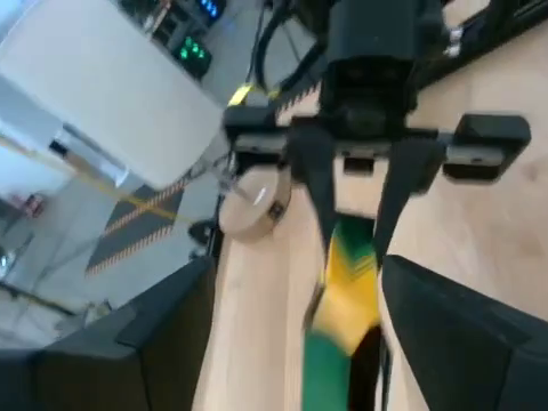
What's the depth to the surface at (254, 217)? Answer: 586 millimeters.
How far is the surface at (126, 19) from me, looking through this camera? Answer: 453 millimeters.
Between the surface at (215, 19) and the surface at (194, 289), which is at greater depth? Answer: The surface at (215, 19).
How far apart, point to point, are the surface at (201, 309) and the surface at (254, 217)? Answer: 495 millimeters.
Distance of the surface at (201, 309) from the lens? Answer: 91 millimeters.
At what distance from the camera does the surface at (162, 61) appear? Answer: 475 millimeters.
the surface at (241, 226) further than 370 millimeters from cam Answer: Yes.
